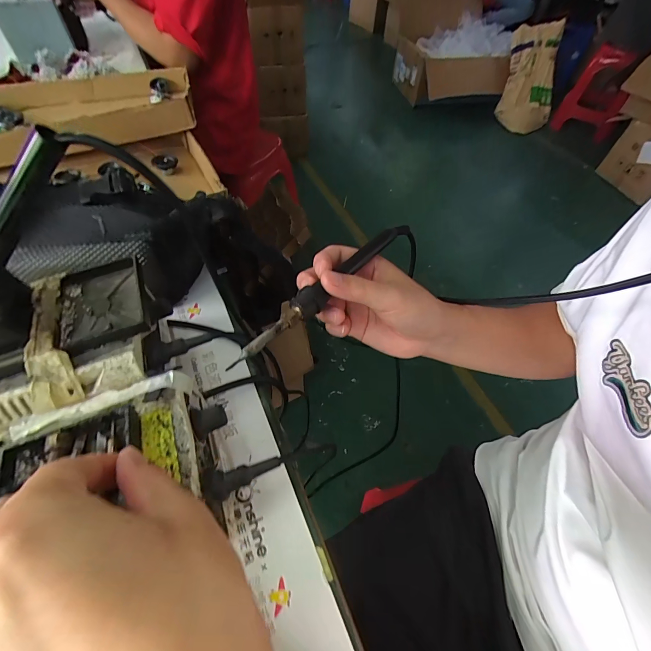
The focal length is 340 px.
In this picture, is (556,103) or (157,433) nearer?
(157,433)

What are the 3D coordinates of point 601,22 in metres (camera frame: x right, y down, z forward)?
(1.439, -1.581, 1.763)

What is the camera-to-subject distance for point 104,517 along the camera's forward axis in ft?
0.360

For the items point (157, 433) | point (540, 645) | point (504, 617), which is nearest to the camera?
point (157, 433)

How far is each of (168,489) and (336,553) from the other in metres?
0.316

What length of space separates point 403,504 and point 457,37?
236.6 cm

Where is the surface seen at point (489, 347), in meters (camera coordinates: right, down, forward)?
(0.160, 0.022, 0.331)

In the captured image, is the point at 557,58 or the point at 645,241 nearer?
the point at 645,241

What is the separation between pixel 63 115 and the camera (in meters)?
0.597

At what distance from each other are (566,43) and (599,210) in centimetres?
95.9

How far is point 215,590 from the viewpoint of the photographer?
108mm

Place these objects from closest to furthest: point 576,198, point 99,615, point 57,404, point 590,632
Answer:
point 99,615 < point 57,404 < point 590,632 < point 576,198

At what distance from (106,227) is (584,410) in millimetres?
454

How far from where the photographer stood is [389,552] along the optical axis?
1.248 ft

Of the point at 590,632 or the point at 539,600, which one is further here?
the point at 539,600

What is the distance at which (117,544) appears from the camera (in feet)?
0.343

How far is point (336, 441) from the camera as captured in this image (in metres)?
1.033

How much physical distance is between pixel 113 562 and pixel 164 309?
228mm

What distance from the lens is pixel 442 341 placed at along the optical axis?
30.6cm

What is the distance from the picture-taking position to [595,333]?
271 mm

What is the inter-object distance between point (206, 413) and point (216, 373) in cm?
8.7

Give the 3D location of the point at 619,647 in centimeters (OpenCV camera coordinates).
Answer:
(20.9, 22.9, 24.0)

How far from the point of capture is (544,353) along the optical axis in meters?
0.357
